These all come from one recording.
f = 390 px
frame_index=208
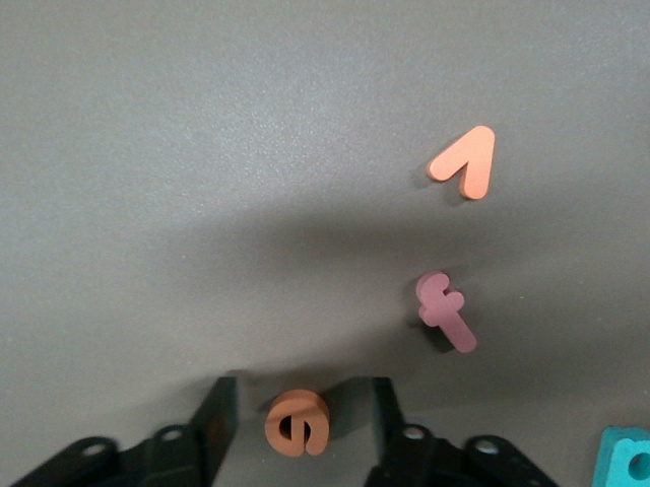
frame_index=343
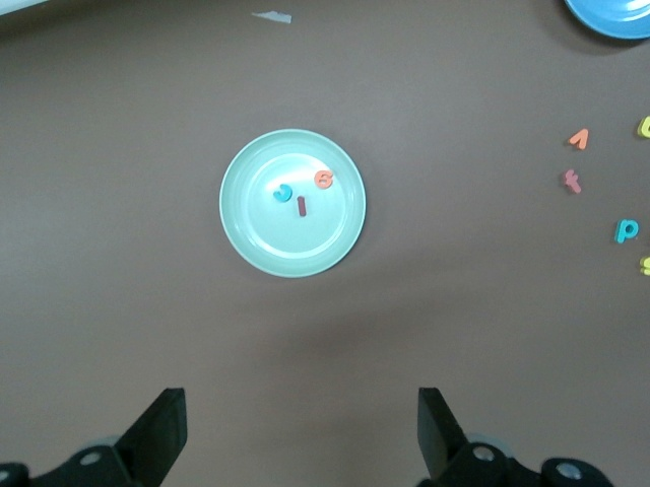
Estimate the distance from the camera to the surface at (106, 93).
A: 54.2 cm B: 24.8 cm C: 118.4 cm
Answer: A
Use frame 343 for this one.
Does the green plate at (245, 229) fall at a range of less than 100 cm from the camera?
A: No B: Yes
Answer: B
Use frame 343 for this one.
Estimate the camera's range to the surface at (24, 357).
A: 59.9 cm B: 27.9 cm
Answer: A
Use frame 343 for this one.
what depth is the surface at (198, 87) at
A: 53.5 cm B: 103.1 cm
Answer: A
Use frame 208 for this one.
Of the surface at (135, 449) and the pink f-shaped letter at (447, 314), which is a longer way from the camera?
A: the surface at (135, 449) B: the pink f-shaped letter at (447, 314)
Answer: B
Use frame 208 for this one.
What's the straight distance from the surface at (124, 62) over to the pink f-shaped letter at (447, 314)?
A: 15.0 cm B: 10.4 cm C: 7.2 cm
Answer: A
